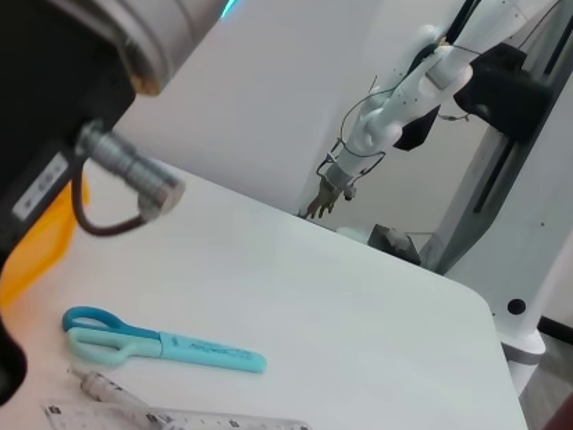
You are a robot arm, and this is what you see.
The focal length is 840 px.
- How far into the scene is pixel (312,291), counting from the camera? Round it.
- 26 in
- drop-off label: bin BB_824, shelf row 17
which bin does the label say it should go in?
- it should go in bin BB_824.
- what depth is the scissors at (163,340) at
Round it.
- 19 in
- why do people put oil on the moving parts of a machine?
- oil cuts down friction so the parts move smoothly and wear out more slowly.
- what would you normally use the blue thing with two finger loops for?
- it's normally used for cutting things like paper.
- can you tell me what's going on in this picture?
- a wrist camera looks over a white table with some stationery on it, with a white robot arm and hand in the background.
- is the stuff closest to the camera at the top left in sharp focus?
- no, it's a bit blurry
